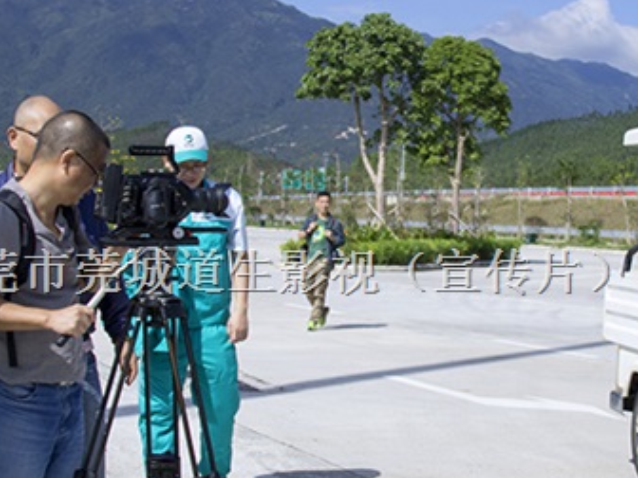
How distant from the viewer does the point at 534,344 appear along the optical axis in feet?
52.4

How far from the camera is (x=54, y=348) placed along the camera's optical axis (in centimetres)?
450

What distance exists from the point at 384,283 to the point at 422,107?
11.4m

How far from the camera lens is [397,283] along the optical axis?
2737cm

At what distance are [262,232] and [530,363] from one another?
135 ft

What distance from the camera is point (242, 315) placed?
7.06 meters

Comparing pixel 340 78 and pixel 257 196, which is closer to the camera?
pixel 340 78

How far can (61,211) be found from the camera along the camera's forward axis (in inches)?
187

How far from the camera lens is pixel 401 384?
40.2ft

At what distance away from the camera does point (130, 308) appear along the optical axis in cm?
557

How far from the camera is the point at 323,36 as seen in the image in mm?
37340

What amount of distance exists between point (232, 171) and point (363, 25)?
1554 inches

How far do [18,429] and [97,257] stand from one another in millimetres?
754

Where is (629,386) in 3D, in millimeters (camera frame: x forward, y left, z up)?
(8023, -1968, -933)

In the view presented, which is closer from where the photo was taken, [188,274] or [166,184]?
[166,184]

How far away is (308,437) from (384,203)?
29.9 meters

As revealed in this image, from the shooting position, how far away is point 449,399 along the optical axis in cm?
1134

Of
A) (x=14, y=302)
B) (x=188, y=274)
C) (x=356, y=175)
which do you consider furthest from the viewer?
(x=356, y=175)

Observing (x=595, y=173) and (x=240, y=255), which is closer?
(x=240, y=255)

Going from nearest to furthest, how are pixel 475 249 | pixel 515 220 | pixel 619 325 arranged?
pixel 619 325, pixel 475 249, pixel 515 220

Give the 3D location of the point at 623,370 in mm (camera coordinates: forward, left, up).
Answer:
(8044, -1936, -838)

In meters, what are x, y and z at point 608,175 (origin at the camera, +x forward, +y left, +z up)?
(64.60, -14.71, 3.24)

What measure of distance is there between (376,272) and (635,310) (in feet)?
73.6
